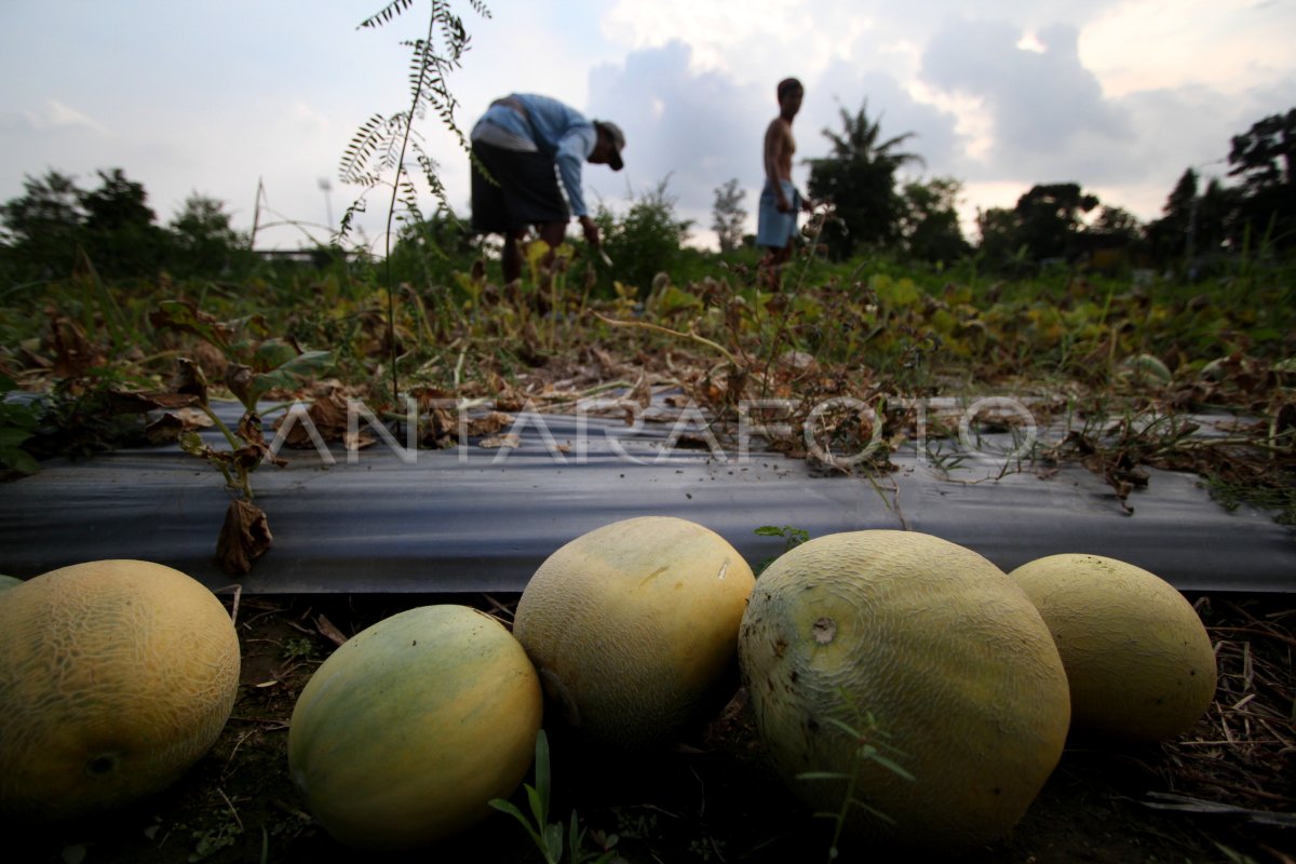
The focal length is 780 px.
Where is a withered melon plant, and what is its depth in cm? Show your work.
Location: (246, 437)
Endpoints: (220, 322), (244, 572)
Size in pixels = sqrt((244 - 220)**2 + (572 - 322)**2) = 251 px
Physical size ~ 25.2 cm
Depth = focal length * physical size / size in pixels = 780 * 25.2 / 251 = 78.3 cm
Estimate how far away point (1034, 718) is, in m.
0.47
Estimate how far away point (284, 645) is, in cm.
70.9
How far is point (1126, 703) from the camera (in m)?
0.57
